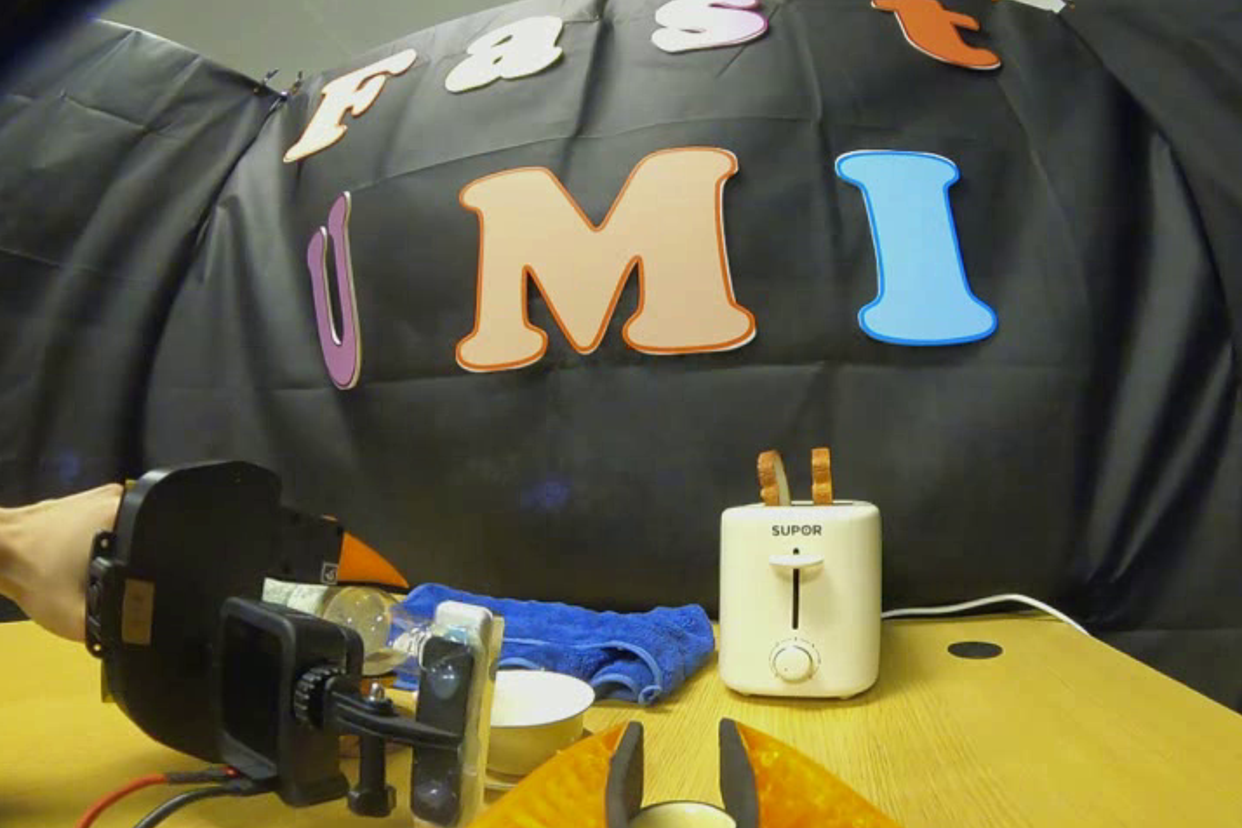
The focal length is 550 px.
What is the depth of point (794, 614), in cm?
40.4
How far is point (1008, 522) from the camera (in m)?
0.573
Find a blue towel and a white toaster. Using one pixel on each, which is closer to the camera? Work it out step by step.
Blue towel: at (627, 651), depth ≈ 44.9 cm
White toaster: at (797, 590), depth ≈ 40.4 cm
Compare the depths: 40.4 < 44.9
Answer: white toaster
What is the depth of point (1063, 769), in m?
0.237
